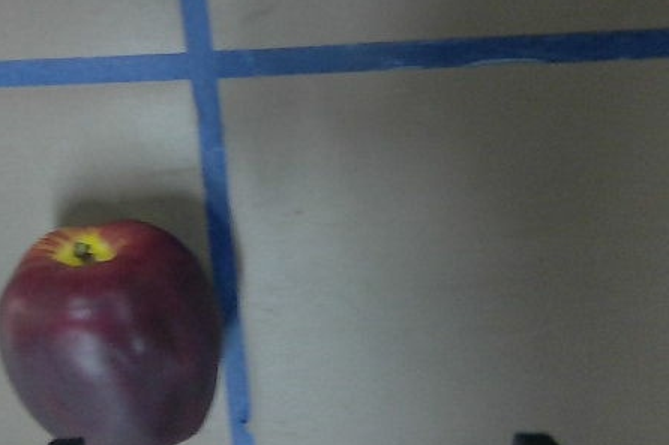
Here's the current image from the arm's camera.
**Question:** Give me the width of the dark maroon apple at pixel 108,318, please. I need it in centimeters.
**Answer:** 7.4cm, roughly.

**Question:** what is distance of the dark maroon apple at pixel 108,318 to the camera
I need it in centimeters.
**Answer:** The depth is 22.3cm.

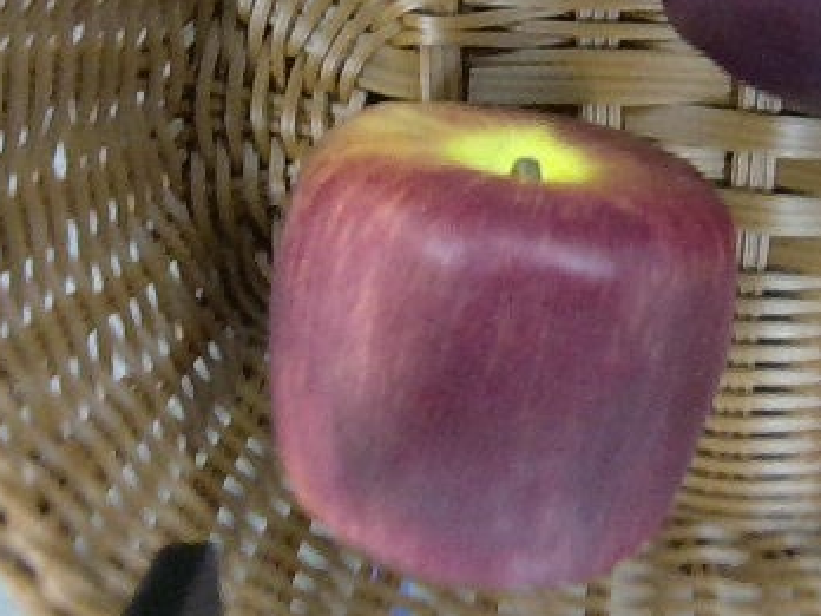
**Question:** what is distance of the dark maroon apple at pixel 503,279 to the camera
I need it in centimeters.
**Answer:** The depth is 15.1cm.

